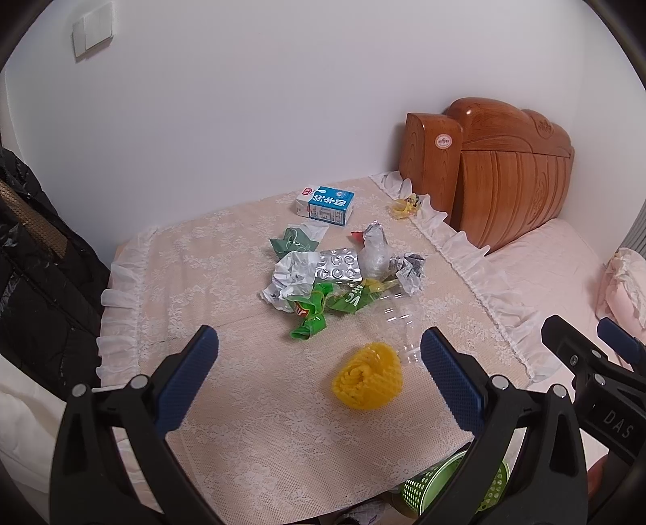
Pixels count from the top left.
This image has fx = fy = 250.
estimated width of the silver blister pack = 6.4 centimetres
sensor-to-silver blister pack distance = 37.9 centimetres
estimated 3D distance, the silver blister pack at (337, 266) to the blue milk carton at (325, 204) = 14.6 centimetres
